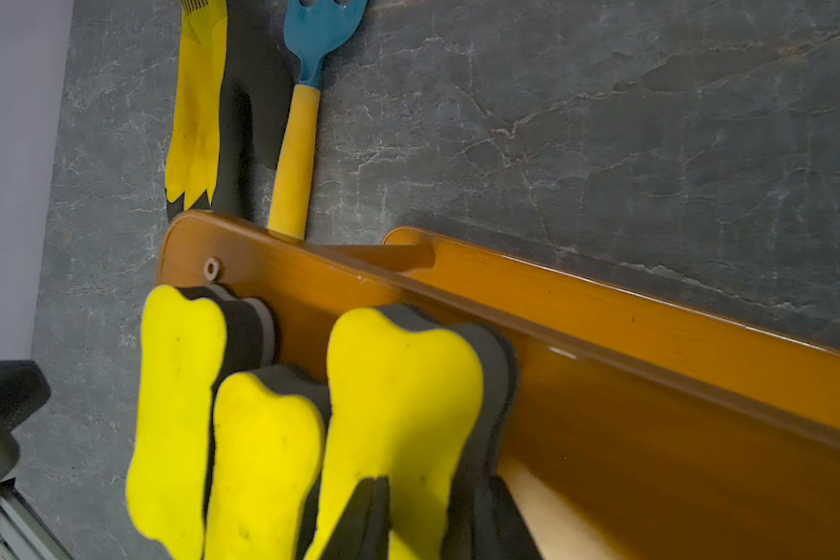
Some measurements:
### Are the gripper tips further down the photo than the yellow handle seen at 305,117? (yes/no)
yes

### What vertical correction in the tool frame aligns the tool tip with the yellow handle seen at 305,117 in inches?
0.5 inches up

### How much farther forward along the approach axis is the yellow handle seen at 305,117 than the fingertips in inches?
10.0 inches

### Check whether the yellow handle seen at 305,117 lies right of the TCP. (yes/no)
no

